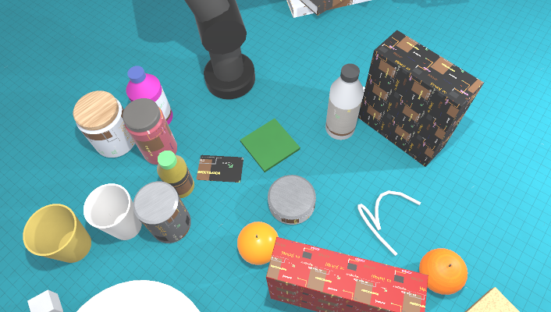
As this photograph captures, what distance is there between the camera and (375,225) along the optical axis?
780 millimetres

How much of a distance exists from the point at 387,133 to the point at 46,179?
0.67 meters

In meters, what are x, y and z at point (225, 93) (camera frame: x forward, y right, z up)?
(0.897, -0.102, 0.130)

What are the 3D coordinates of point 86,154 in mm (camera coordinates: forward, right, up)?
(870, -383, 4)

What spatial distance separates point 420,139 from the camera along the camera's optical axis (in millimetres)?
784

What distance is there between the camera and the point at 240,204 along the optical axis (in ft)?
2.65

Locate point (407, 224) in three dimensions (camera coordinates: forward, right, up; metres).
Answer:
(0.782, 0.229, -0.119)

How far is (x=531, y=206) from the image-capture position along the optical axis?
31.14 inches

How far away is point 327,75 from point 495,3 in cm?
43.6

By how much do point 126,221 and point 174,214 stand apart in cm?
8.6

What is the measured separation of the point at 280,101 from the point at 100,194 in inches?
15.77

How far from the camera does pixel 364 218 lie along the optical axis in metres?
0.78

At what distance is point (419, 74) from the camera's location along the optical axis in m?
0.69

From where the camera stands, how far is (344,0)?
1019 mm

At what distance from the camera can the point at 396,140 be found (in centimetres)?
84.3

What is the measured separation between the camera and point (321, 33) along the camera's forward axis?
99.8 centimetres
